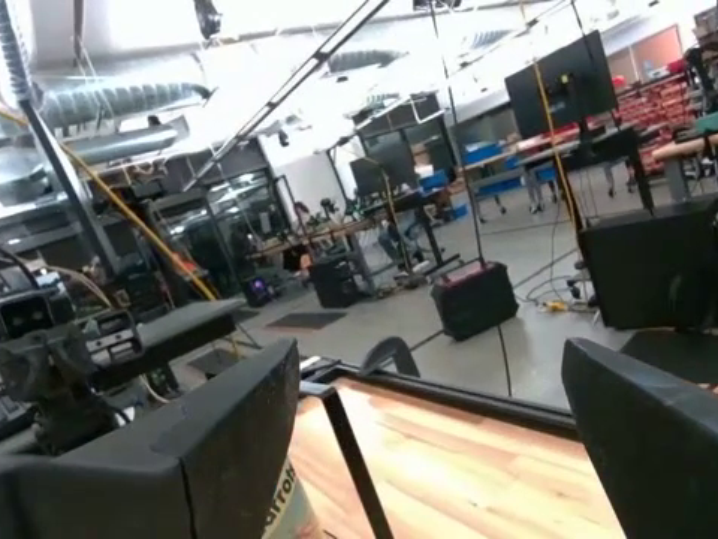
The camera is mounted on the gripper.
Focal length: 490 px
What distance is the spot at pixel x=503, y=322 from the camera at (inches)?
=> 124.2in
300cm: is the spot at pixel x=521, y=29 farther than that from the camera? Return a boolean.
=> True
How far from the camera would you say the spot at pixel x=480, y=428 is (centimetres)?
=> 51.4cm
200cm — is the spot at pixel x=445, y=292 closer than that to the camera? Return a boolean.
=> False
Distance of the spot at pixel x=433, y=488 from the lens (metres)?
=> 0.446m
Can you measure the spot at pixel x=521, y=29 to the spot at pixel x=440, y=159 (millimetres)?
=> 1523mm
